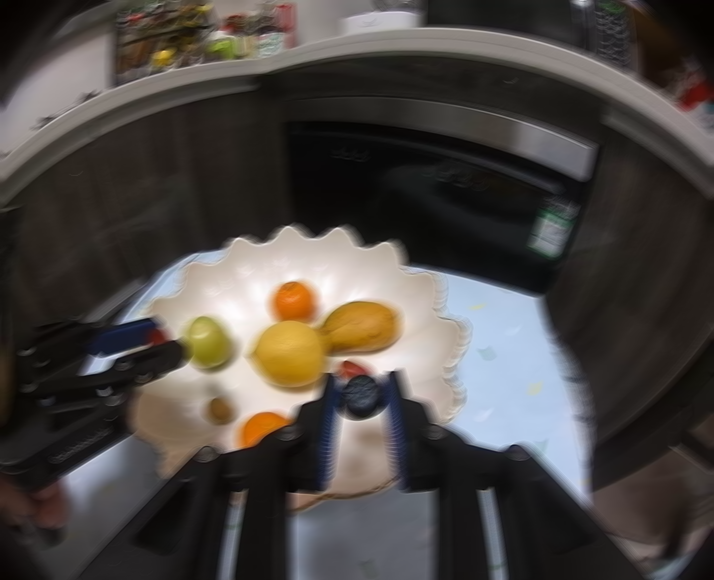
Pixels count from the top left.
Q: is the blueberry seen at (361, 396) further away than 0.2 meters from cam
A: no
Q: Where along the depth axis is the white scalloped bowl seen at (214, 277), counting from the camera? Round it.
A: Around 0.27 meters.
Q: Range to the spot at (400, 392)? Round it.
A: The camera is 0.10 meters from the spot at (400, 392).
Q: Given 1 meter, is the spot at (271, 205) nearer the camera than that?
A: yes
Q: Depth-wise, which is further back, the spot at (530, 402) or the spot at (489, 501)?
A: The spot at (530, 402), it's more distant.
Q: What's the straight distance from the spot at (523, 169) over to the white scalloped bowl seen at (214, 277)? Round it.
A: Looks like 0.41 meters.
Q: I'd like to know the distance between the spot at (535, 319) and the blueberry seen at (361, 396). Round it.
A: The distance is about 0.27 meters.
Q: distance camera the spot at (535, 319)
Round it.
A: Approximately 0.28 meters.
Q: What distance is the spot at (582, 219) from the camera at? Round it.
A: The spot at (582, 219) sits about 0.26 meters away.
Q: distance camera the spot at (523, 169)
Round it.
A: Somewhere near 0.29 meters.
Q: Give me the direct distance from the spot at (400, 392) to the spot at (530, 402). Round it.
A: Just about 0.19 meters.
